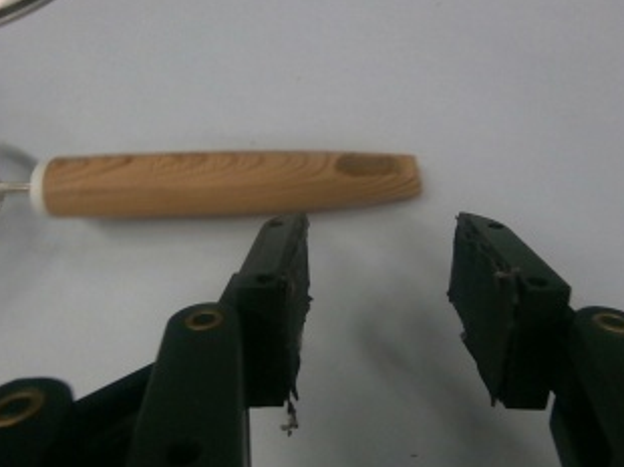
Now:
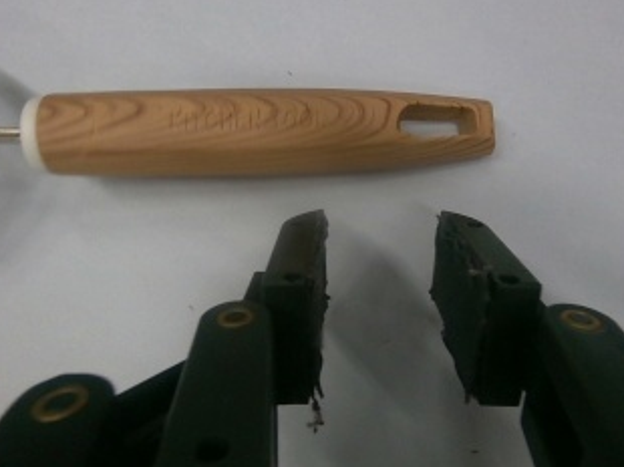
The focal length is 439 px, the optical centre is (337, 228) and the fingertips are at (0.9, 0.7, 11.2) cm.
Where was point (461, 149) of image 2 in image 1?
[393, 187]
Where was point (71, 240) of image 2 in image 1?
[72, 275]
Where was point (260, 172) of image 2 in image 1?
[227, 209]
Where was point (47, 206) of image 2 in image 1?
[52, 248]
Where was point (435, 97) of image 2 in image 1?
[368, 152]
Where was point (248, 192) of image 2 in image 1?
[221, 227]
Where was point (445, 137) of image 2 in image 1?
[377, 175]
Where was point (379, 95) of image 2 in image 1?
[323, 152]
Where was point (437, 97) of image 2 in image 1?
[370, 152]
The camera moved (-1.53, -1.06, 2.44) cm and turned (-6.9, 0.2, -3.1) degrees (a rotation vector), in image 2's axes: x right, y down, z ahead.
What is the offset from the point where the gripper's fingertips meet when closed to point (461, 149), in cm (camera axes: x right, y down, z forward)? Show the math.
In image 1: (393, 187)
Lens distortion: small
Corrected for the turn = (393, 187) rotated by (6.9, -0.2, 3.1) degrees = (396, 136)
Parallax in x = 396 - 461 = -65 px
Pixels from centre = 396 - 337 = 59 px
Depth = (focal length * move right - pixels from centre * move ahead) / parallax = (439 * (-1.53) - 59 * 2.44) / (-65) = (-671.67 - 143.96) / (-65) = -815.63 / (-65) = 12.5 cm
Right of the camera = (x - centre x) * depth / focal length = (461 - 337) * 12.5 / 439 = 3.5 cm
Down from the camera = (y - centre y) * depth / focal length = (149 - 228) * 12.5 / 439 = -2.2 cm
Offset = (right, down, depth) - fingertips = (3.5, -2.2, 12.5) - (0.9, 0.7, 11.2) = (2.6, -2.9, 1.3) cm
If I closed now, would that point be between the fingertips? no
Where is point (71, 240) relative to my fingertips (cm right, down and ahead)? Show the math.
In image 1: (72, 275)
Lens distortion: small
Corrected for the turn = (72, 275) rotated by (6.9, -0.2, 3.1) degrees = (70, 208)
Parallax in y = 208 - 240 = -32 px
Pixels from centre = 208 - 228 = -20 px
Depth = (focal length * move down - pixels from centre * move ahead) / parallax = (439 * (-1.06) - (-20) * 2.44) / (-32) = (-465.34 - (-48.8)) / (-32) = -416.54 / (-32) = 13.0 cm
Right of the camera = (x - centre x) * depth / focal length = (71 - 337) * 13.0 / 439 = -7.9 cm
Down from the camera = (y - centre y) * depth / focal length = (240 - 228) * 13.0 / 439 = 0.4 cm
Offset = (right, down, depth) - fingertips = (-7.9, 0.4, 13.0) - (0.9, 0.7, 11.2) = (-8.8, -0.3, 1.8) cm
If I closed now, would that point be between the fingertips? no
